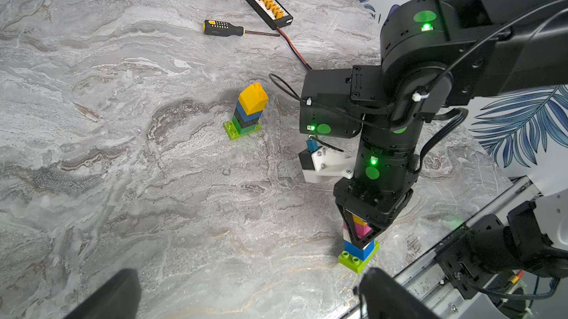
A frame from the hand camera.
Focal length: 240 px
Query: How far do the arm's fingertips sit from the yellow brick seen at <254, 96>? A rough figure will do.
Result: Estimated at 12 in.
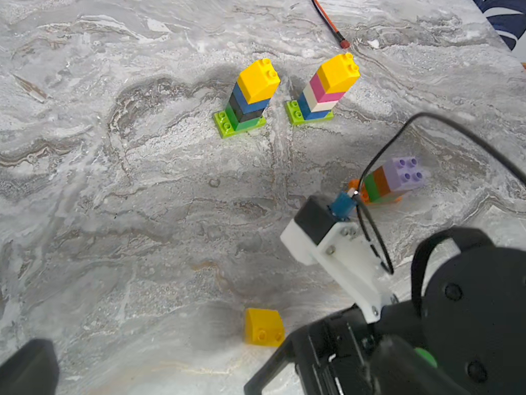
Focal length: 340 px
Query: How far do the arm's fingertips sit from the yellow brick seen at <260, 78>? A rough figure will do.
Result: Estimated at 12 in.
